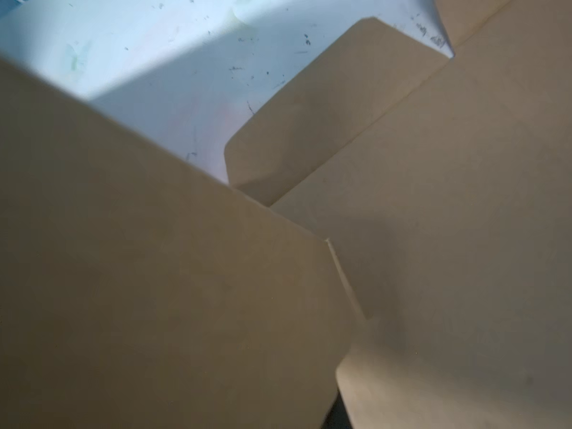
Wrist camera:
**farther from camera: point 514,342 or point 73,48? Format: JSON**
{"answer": "point 73,48"}

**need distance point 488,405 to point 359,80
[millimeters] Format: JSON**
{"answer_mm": 165}

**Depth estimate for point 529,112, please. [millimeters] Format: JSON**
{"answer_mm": 110}

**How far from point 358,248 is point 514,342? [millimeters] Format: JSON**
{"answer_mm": 79}

